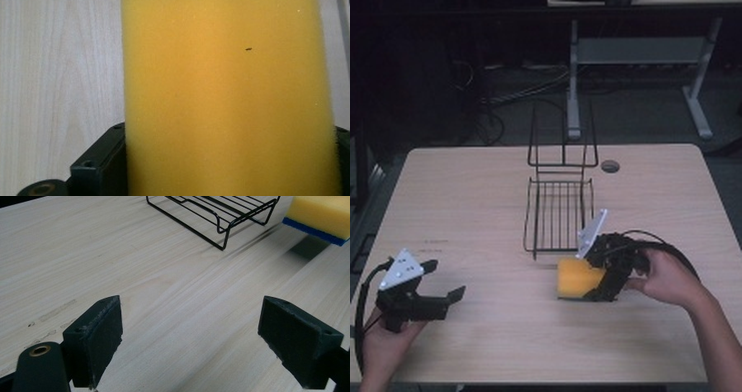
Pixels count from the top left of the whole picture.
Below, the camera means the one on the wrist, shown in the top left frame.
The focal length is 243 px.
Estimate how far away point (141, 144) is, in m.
0.074
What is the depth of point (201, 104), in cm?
6.8
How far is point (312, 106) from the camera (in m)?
0.071
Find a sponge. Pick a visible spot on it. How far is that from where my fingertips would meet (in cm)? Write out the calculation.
Where the fingertips would meet: at (220, 135), depth ≈ 11.2 cm
Sponge: at (227, 117), depth ≈ 6.7 cm
Forward = object depth − fingertip depth = 6.7 − 11.2 = -4.5 cm
Right of the fingertips ≈ -0.1 cm
Down from the fingertips ≈ -0.8 cm
Distance = √(forward² + right² + down²) = √((-4.5)² + (-0.1)² + (-0.8)²) = 4.6 cm
